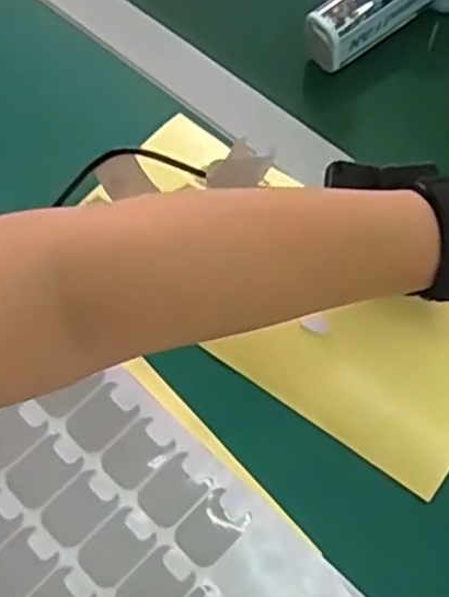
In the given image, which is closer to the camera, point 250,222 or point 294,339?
point 250,222

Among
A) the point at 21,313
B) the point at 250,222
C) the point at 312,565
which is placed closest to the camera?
the point at 21,313

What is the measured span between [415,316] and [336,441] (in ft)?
0.276

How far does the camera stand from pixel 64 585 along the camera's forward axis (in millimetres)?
338

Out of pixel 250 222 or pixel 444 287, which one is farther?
pixel 444 287

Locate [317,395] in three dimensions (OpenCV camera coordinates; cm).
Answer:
(5.1, 5.3, 38.6)

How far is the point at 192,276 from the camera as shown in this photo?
28.3 cm

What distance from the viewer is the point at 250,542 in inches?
13.40

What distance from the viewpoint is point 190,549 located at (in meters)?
0.342

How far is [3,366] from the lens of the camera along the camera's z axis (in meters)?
0.260

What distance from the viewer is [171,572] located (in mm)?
337

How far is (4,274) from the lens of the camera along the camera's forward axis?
250 millimetres

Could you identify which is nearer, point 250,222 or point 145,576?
point 250,222

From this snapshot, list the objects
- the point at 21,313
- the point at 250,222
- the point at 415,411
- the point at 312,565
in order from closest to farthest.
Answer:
1. the point at 21,313
2. the point at 250,222
3. the point at 312,565
4. the point at 415,411

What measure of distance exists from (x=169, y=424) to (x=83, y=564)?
77 millimetres

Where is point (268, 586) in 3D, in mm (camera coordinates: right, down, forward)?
(21, 135, 331)

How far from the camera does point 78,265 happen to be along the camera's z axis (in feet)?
0.859

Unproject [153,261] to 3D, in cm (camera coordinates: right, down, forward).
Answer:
(-2.6, -1.4, 27.4)

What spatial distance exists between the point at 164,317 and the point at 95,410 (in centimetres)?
10.5

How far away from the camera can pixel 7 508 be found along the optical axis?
354mm

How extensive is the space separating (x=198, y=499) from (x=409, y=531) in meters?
0.110

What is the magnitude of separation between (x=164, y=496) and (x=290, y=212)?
157mm

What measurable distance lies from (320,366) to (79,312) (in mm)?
166
